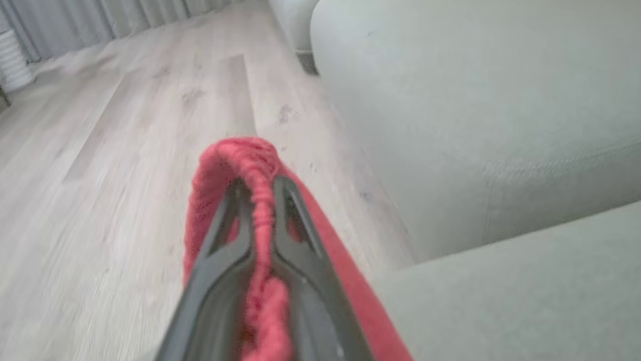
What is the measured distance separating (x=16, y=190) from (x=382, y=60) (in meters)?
1.39

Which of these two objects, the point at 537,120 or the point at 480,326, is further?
the point at 537,120

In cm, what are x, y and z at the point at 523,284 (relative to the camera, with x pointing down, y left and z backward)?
(8.0, -15.5, -35.2)

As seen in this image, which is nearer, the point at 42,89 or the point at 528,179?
the point at 528,179

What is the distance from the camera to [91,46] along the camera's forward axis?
312.9cm

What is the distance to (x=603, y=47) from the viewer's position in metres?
0.66

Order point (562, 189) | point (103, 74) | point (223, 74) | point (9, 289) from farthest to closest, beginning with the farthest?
1. point (103, 74)
2. point (223, 74)
3. point (9, 289)
4. point (562, 189)

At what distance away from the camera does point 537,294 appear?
13.51 inches

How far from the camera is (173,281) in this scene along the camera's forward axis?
93.3cm

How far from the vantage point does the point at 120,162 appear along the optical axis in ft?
4.69

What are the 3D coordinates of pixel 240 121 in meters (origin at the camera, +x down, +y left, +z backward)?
(-0.216, 0.293, -1.509)

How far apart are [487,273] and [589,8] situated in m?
0.68

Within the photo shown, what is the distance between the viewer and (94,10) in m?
3.00

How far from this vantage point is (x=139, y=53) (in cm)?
257.7

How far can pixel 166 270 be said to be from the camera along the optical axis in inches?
37.91

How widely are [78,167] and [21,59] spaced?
5.554 ft

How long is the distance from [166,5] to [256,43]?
1.38m

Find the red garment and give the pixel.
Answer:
(261, 345)
